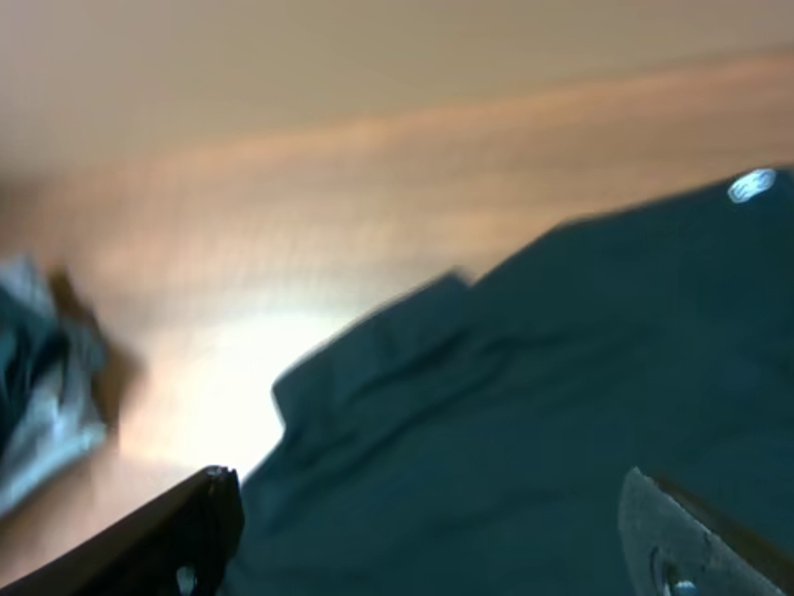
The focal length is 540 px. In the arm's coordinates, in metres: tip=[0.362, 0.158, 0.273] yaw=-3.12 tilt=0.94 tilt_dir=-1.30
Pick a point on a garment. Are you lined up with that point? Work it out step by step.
Garment: at (609, 361)
Where the gripper would land if lowered straight down: (575, 549)
Error right in the image ≈ 0.036 m
Error up in the image ≈ 0.121 m
Image right, in the arm's axes = (cos(yaw), sin(yaw)) = (cos(-3.12), sin(-3.12)) = (-1.000, -0.022)
Image up, in the arm's axes = (-sin(yaw), cos(yaw)) = (0.022, -1.000)
Move = error right × image right + error up × image up = 0.036 × (-1.000, -0.022) + 0.121 × (0.022, -1.000) = (-0.033, -0.122) m
Target = tip + move = (0.362, 0.158) + (-0.033, -0.122) = (0.329, 0.036) m
Distance to move = √((-0.033)² + (-0.122)²) = 0.126 m
Lined up (within 0.02 m)? 0.126 ≥ 0.02, so no
